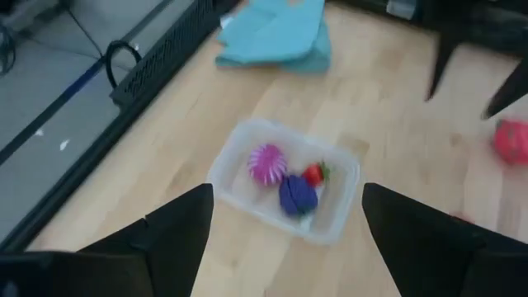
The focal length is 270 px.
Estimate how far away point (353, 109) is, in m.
0.440
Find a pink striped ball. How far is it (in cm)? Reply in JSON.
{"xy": [266, 163], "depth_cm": 35.2}
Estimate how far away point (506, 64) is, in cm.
48.0
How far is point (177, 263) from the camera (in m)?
0.074
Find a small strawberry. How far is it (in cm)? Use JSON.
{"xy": [316, 173], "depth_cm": 35.8}
